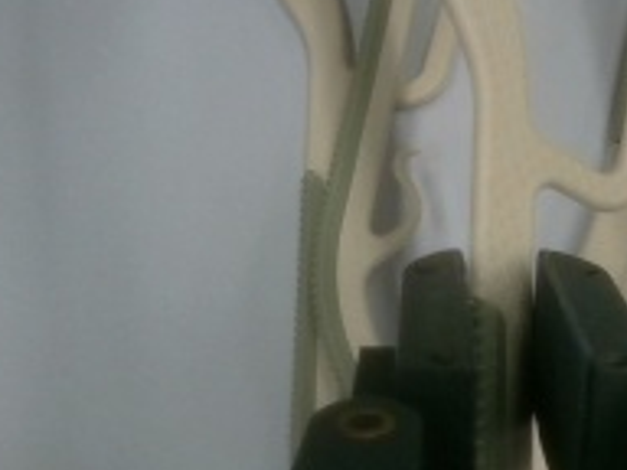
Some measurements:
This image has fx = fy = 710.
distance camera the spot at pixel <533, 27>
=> 183 millimetres
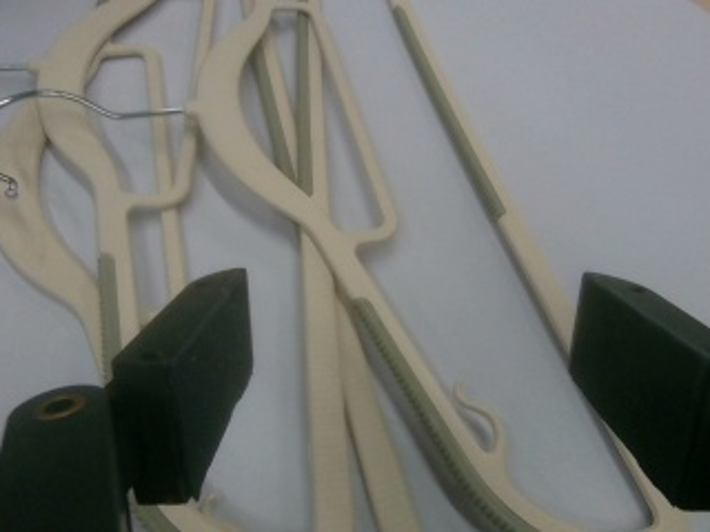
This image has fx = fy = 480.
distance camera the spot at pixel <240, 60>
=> 230 millimetres
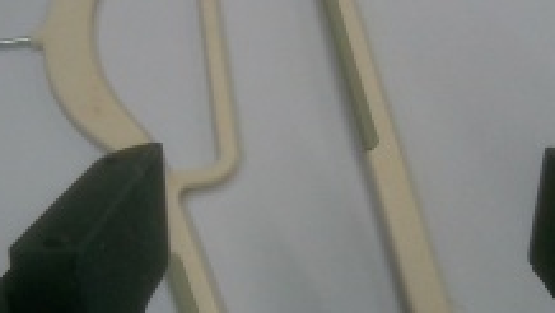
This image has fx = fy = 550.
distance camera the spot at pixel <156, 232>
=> 93 millimetres
